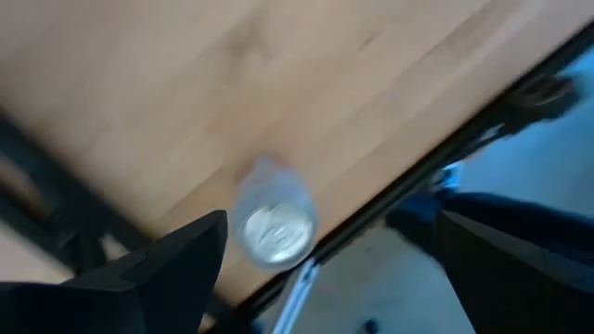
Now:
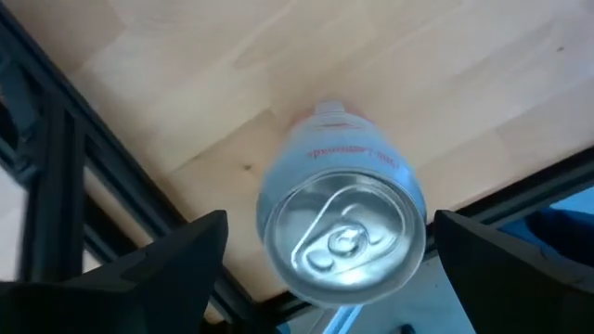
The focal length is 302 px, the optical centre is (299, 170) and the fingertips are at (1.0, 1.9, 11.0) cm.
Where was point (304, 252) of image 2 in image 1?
[257, 246]
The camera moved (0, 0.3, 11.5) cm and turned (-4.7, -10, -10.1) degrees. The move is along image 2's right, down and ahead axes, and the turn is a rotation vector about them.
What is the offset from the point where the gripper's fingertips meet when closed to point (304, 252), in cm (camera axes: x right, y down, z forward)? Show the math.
Same point in image 1: (257, 246)
Lens distortion: small
With the camera's turn undone = (257, 246) rotated by (4.7, 10, 10.1) degrees = (300, 216)
Parallax in y = 216 - 252 = -36 px
Pixels from centre = 216 - 170 = 46 px
Depth = (focal length · move down - pixels from centre · move ahead) / parallax = (302 · 0.3 - 46 · 11.5) / (-36) = (90.6 - 529) / (-36) = -438.4 / (-36) = 12.2 cm
Right of the camera = (x - centre x) · depth / focal length = (304 - 299) · 12.2 / 302 = 0.2 cm
Down from the camera = (y - centre y) · depth / focal length = (252 - 170) · 12.2 / 302 = 3.3 cm
From the fingertips = (right, down, depth) - fingertips = (0.2, 3.3, 12.2) - (1.0, 1.9, 11.0) = (-0.8, 1.4, 1.2) cm
Would closing now pinch that exact spot? maybe
